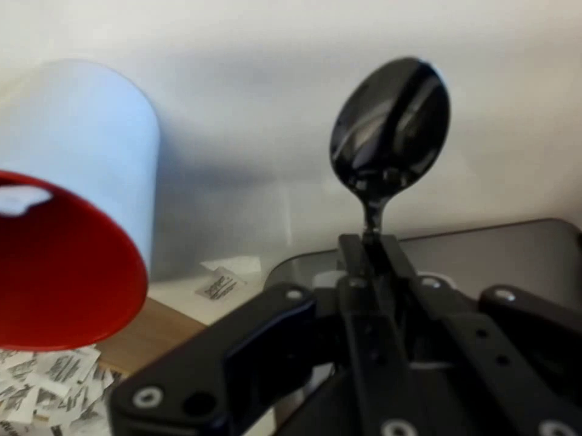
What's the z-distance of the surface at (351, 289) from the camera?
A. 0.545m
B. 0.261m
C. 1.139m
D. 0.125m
D. 0.125m

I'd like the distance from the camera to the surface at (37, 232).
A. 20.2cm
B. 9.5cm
A. 20.2cm

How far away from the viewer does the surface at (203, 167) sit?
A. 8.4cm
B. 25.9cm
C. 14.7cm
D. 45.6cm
B. 25.9cm

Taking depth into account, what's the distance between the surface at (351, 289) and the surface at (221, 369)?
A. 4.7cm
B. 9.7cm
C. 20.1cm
A. 4.7cm

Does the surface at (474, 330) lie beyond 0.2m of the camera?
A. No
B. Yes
A. No

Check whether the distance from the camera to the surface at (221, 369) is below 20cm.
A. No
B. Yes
B. Yes

